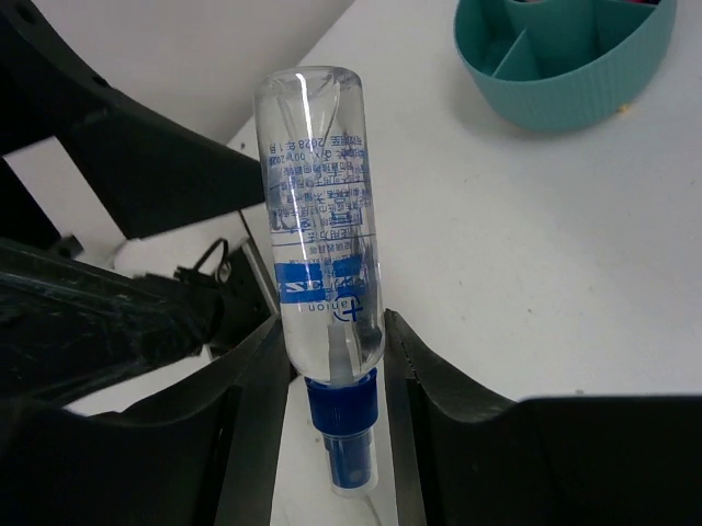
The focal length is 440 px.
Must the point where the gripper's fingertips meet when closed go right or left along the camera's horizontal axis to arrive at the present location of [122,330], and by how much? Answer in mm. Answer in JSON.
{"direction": "left", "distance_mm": 45}

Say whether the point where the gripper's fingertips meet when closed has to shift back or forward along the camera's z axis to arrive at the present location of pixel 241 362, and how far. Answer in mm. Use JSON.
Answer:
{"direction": "back", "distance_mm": 52}

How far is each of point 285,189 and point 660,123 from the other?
346 mm

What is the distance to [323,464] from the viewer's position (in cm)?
42.5

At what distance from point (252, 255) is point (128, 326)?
46.5 centimetres

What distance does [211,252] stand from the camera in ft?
1.951

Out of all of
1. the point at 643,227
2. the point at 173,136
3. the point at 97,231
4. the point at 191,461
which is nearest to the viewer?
the point at 191,461

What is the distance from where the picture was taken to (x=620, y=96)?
0.319 m

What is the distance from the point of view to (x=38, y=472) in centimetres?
3.5

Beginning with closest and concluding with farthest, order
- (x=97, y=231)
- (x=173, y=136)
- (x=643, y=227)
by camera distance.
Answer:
(x=173, y=136) < (x=643, y=227) < (x=97, y=231)

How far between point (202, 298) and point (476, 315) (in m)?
0.260

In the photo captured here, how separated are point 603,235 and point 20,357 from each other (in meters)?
0.364

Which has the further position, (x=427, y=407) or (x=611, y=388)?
(x=611, y=388)

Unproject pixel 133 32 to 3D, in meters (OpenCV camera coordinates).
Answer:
(-0.267, -0.284, 0.520)

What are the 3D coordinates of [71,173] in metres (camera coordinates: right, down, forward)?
(-0.406, -0.134, 0.620)

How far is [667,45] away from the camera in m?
0.307

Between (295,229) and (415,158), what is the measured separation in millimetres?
357

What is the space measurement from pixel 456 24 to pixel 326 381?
0.330m

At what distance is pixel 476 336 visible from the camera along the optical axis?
0.372 metres

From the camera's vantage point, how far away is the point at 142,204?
0.609 feet

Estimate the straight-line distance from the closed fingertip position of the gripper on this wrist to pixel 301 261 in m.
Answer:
0.036

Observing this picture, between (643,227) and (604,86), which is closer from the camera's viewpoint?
(604,86)

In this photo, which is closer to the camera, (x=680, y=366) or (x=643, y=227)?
(x=680, y=366)

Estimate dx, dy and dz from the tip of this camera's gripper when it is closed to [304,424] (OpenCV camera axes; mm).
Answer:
(-45, 146, 300)

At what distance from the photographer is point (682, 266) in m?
0.303

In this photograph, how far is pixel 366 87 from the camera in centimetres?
51.6

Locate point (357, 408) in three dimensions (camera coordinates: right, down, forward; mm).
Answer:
(1, 44, 134)
